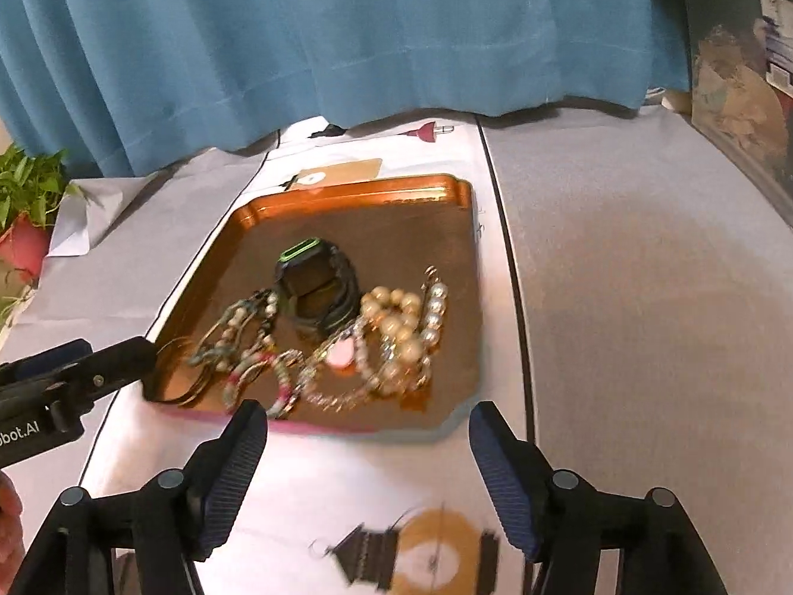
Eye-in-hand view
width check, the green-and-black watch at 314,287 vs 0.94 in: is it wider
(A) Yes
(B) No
A
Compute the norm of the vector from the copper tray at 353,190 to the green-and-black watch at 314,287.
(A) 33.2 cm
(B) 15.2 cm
B
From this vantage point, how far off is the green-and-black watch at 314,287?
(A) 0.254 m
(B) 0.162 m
A
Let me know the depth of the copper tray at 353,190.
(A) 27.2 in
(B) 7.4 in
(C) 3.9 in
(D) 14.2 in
D
